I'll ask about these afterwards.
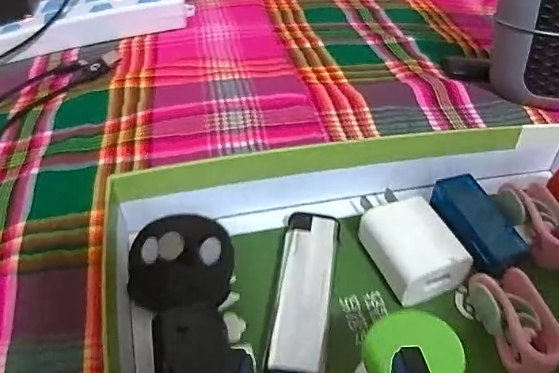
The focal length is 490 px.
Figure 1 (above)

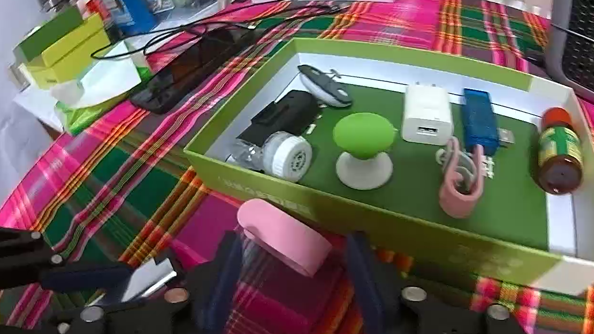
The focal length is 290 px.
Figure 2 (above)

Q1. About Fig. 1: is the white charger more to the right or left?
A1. right

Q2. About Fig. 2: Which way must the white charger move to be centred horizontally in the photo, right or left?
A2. left

